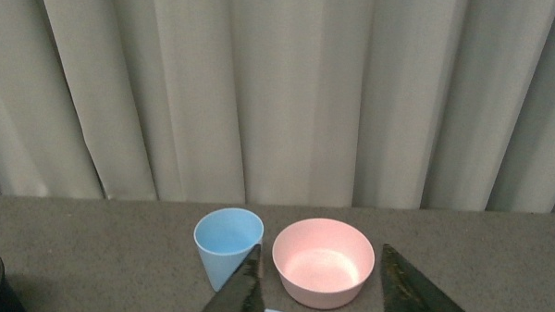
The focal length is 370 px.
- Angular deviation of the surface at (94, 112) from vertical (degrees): 7
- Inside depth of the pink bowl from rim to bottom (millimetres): 42
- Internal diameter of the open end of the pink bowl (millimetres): 112
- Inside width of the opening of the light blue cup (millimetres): 72
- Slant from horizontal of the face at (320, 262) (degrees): 6
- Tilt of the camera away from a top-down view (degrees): 61
